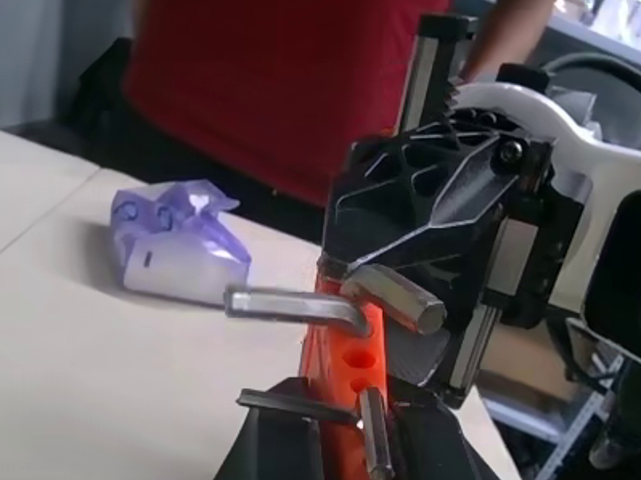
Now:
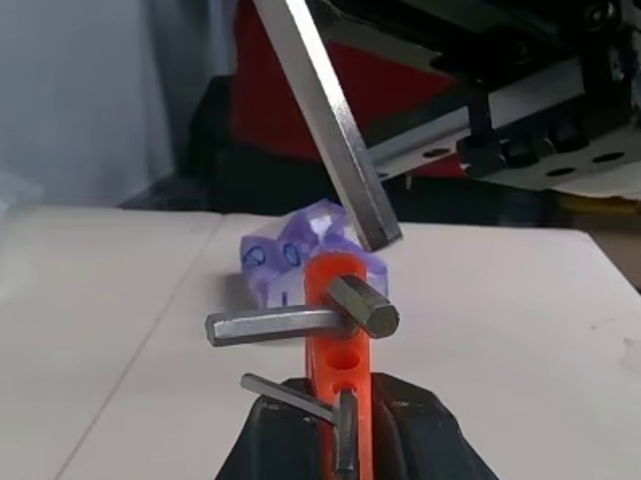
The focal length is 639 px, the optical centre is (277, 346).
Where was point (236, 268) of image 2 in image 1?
[104, 219]
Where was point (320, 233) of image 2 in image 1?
[197, 208]
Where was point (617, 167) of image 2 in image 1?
moved
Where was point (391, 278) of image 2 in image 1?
[253, 268]
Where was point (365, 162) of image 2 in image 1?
moved
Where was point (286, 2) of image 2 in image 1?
moved
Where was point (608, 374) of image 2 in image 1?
hidden
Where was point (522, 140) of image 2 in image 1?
moved
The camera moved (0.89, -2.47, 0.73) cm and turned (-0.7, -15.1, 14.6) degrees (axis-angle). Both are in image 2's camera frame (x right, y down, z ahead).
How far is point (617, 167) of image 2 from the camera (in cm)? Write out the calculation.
Match in image 1: it moved, so can't triangulate
Depth by eye ≈ 14.4 cm
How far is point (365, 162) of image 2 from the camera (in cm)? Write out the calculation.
Match in image 1: it moved, so can't triangulate
Depth by eye ≈ 9.7 cm
